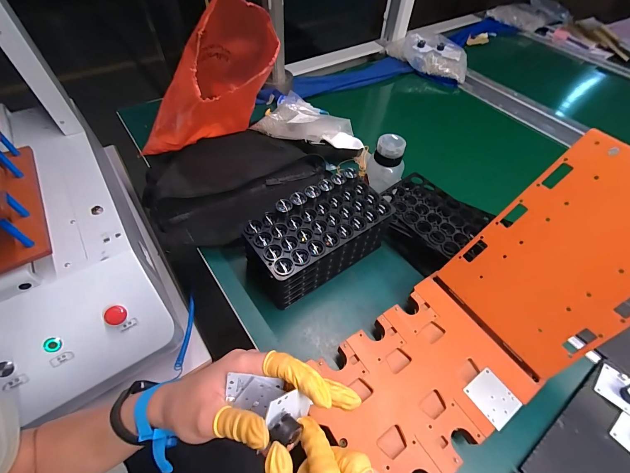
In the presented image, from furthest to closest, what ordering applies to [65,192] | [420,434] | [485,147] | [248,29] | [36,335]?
[485,147], [65,192], [248,29], [36,335], [420,434]

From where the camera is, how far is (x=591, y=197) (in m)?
0.318

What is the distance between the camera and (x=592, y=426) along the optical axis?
0.340m

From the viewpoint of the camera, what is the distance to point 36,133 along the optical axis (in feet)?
2.137

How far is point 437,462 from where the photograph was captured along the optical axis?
29.1 cm

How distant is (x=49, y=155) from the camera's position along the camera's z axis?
62.1cm

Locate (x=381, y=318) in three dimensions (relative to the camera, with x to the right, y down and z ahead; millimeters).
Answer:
(84, 103, 377)

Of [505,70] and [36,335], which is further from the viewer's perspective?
[505,70]

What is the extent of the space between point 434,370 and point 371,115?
82.1cm

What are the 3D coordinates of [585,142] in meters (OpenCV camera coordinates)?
(0.294, -0.102, 0.322)

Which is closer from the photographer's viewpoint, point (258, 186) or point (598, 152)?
point (598, 152)

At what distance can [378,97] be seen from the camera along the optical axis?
0.899 m

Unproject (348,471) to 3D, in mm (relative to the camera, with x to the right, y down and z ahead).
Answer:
(21, 146, 185)

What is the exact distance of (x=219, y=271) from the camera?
1.450 ft

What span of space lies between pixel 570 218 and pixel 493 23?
3.682ft

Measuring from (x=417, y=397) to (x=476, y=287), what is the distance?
15.2cm

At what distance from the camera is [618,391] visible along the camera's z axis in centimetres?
35.9

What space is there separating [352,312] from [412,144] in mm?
801

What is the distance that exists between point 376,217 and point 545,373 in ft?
0.854

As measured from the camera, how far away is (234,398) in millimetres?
236

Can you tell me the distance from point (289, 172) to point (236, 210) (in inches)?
4.44

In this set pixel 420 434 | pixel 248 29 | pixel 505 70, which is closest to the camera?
pixel 420 434

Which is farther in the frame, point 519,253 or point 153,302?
point 153,302
